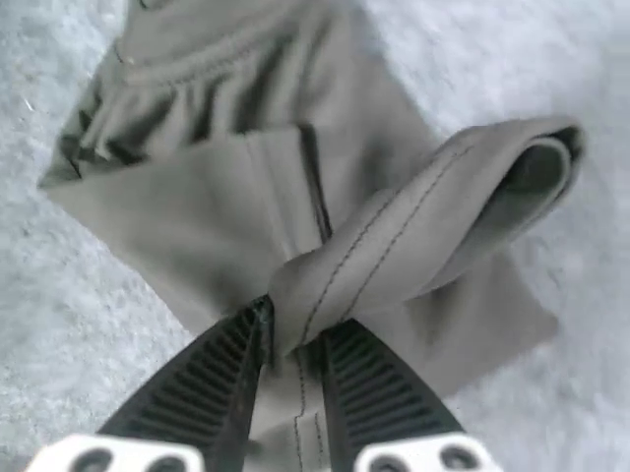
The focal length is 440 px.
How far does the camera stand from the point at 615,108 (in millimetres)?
176

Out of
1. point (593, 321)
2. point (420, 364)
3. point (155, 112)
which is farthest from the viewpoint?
point (593, 321)

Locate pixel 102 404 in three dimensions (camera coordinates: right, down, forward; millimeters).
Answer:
(-110, 84, 221)

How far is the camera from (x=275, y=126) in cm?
15.8

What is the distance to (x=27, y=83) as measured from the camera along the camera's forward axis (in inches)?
6.53

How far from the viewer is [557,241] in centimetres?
19.7

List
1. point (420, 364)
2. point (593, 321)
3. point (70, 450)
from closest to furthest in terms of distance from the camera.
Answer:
point (70, 450) → point (420, 364) → point (593, 321)

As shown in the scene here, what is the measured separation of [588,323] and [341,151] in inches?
5.84

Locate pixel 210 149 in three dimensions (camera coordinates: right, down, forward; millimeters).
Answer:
(-40, -30, 154)

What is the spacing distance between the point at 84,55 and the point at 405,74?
0.12 m

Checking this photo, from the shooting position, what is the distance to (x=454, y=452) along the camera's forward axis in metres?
0.07

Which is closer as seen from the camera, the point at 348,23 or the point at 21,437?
the point at 348,23

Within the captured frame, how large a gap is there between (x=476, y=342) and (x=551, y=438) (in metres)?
0.09

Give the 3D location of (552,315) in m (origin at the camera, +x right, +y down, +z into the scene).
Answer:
(0.107, 0.037, 0.208)

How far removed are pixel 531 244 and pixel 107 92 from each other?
18.0cm

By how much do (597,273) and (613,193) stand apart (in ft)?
0.12

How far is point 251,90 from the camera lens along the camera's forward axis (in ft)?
0.50

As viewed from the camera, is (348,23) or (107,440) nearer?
(107,440)

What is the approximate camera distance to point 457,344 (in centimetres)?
18.9

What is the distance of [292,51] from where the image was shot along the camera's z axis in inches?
6.00

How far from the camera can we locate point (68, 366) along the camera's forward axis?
8.35 inches

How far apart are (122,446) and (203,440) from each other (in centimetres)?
1.4

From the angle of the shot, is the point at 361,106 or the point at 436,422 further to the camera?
the point at 361,106
